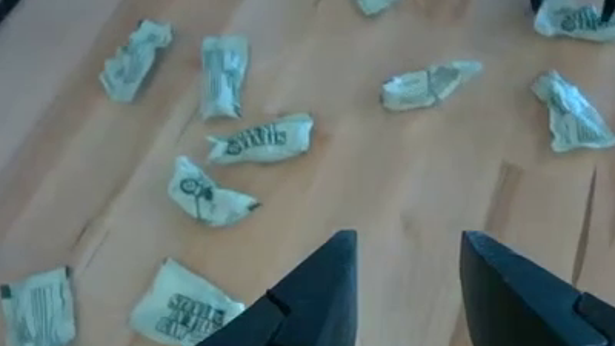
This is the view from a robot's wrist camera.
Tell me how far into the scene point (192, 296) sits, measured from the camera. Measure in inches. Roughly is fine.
The depth is 9 inches.
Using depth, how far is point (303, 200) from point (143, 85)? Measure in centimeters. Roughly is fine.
Just about 12 centimeters.
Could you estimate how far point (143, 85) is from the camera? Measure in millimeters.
298 millimeters from the camera.
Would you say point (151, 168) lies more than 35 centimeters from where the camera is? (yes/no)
No
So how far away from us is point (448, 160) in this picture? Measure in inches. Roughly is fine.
Its depth is about 10 inches.
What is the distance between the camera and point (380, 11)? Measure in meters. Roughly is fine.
That's 0.30 meters.
